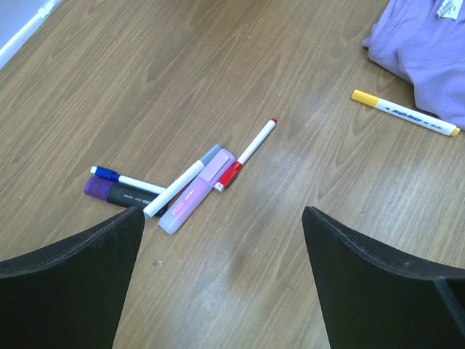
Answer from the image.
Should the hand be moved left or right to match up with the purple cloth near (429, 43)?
right

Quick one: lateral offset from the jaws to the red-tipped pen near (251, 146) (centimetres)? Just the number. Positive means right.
+2.6

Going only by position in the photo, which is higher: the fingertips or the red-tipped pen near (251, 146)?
The red-tipped pen near (251, 146).

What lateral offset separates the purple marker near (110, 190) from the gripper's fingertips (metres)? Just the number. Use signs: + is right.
-0.144

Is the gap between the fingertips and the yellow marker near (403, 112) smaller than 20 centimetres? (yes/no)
No.

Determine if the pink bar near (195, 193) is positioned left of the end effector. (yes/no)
Yes.

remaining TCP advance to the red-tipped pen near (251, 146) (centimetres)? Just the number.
16.8

